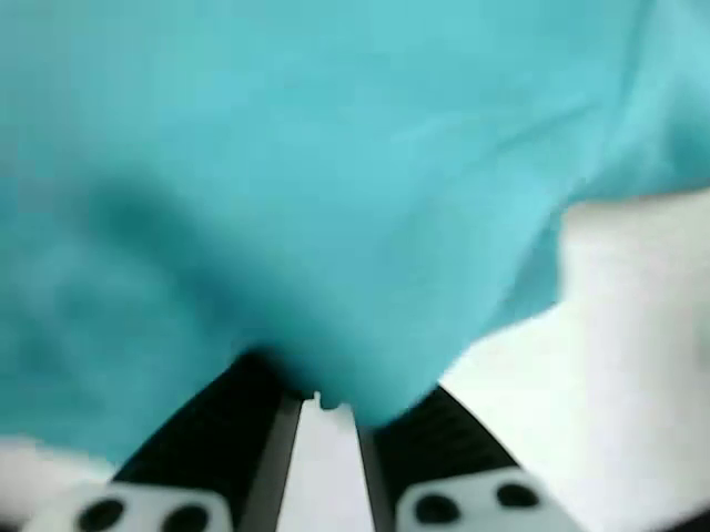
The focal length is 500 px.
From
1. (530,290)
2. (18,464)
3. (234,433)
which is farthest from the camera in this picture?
(18,464)

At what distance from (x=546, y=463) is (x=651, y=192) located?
0.317 feet

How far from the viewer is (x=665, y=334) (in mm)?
142

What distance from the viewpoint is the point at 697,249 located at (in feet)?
0.43

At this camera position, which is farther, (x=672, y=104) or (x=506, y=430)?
(x=506, y=430)

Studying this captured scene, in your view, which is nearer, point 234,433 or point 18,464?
point 234,433

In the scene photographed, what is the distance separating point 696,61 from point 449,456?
3.72 inches

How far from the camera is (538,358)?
14.8cm

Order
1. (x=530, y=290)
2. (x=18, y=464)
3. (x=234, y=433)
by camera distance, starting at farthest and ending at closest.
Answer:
1. (x=18, y=464)
2. (x=530, y=290)
3. (x=234, y=433)

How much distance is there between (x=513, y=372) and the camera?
0.15 meters

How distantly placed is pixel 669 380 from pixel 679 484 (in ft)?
0.16

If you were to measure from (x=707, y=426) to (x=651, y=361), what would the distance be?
0.04 meters

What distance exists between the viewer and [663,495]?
17.5 centimetres

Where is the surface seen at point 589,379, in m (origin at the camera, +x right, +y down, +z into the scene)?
(0.070, 0.034, 0.151)

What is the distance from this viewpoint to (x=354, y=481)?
0.17 m

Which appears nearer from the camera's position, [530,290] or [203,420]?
[203,420]

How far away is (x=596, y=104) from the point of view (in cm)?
11.0

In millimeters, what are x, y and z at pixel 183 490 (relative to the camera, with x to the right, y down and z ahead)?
(-26, 34, 76)

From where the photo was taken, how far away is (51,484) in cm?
18.0

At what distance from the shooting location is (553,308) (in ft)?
0.46

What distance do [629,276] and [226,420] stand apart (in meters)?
0.11

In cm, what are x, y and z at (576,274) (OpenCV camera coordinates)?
(5.9, 0.3, 13.5)
